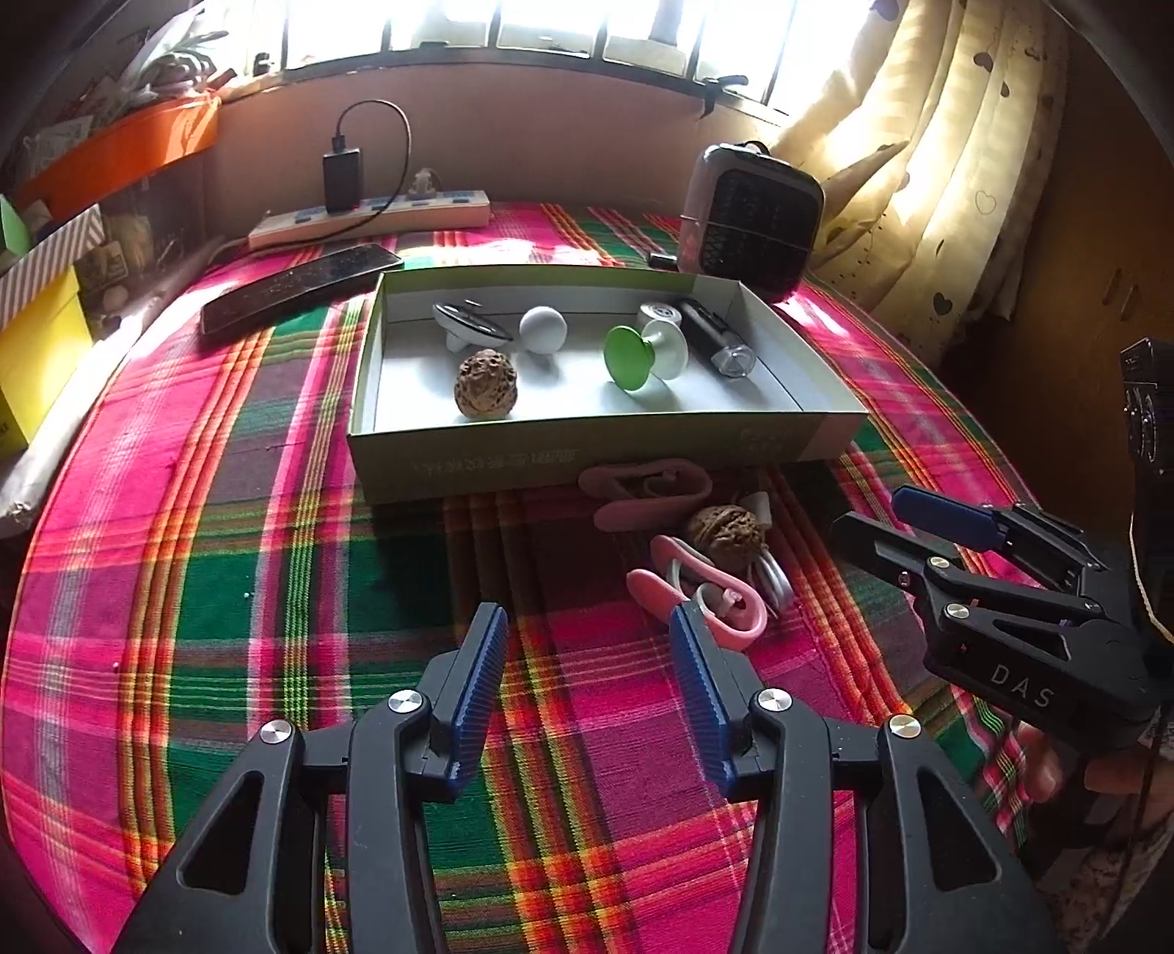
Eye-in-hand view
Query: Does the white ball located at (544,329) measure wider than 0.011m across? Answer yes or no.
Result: yes
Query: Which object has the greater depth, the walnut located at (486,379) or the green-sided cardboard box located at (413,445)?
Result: the walnut
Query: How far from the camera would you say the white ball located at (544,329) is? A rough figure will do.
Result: 0.23m
